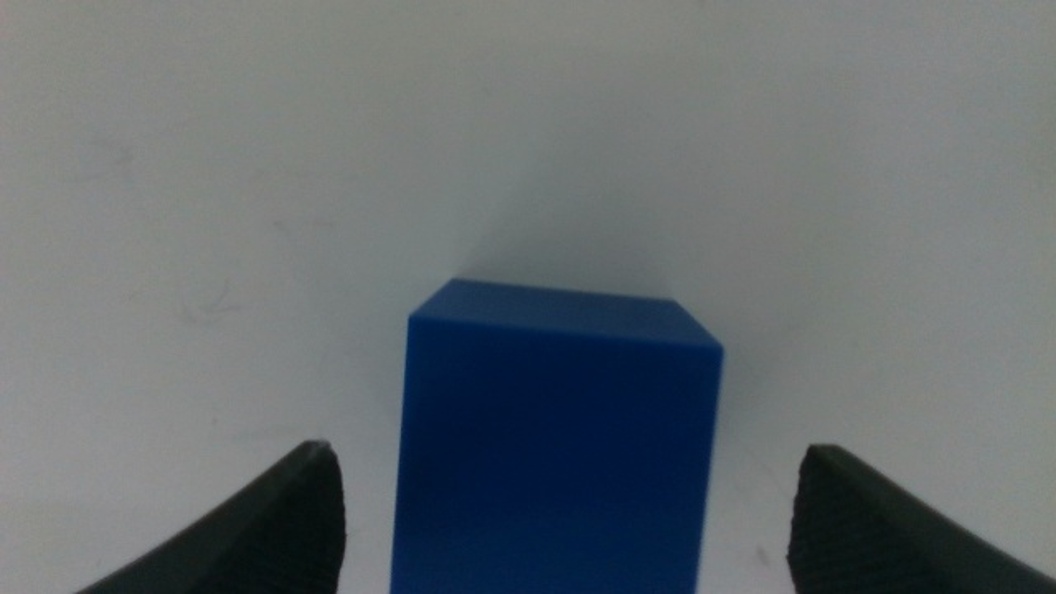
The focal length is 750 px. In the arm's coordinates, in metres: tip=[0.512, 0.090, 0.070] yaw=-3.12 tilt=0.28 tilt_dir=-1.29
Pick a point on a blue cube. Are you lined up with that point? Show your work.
Blue cube: at (558, 433)
Where the gripper would land: (571, 456)
Offset right in the image: about -0.003 m
Offset up in the image: about 0.004 m
Image right, in the arm's axes = (cos(yaw), sin(yaw)) = (cos(-3.12), sin(-3.12)) = (-1.000, -0.022)
Image up, in the arm's axes = (-sin(yaw), cos(yaw)) = (0.022, -1.000)
Move = offset right * image right + offset up * image up = -0.003 * (-1.000, -0.022) + 0.004 * (0.022, -1.000) = (0.003, -0.004) m
Target = tip + move = (0.512, 0.090) + (0.003, -0.004) = (0.515, 0.086) m
Length of the move = sqrt(0.003^2 + (-0.004)^2) = 0.005 m
Lined up (within 0.02 m)? 0.005 < 0.02, so yes
